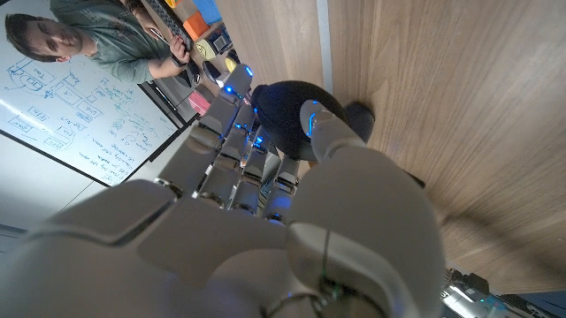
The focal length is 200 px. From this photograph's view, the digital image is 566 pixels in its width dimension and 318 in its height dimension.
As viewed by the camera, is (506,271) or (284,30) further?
(506,271)

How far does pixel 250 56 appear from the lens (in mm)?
467

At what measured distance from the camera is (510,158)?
0.25m

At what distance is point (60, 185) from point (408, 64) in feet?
8.10

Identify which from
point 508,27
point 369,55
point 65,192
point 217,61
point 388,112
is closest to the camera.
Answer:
point 508,27

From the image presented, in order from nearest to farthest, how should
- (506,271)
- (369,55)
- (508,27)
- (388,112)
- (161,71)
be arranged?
(508,27) < (369,55) < (388,112) < (506,271) < (161,71)

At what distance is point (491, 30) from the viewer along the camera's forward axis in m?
0.18

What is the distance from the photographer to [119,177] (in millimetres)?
1803

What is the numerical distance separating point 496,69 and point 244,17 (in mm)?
388

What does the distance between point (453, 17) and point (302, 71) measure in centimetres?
23.5

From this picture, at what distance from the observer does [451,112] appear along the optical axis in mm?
262

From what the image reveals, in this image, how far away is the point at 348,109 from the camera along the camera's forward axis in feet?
1.17

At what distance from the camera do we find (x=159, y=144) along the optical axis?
6.173ft

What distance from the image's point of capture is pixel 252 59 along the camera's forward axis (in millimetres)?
471

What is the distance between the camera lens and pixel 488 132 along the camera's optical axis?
0.818 ft

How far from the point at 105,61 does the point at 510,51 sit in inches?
63.66

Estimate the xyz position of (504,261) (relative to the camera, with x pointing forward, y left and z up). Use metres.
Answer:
(0.395, -0.454, -0.183)

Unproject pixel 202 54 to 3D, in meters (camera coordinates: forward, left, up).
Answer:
(0.651, 0.253, 0.337)

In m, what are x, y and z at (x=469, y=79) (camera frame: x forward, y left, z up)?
(0.223, -0.216, 0.089)

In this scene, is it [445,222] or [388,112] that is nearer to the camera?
[388,112]

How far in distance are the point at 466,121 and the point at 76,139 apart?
2247 millimetres

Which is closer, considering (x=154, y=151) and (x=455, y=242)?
(x=455, y=242)

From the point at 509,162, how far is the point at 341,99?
9.67 inches
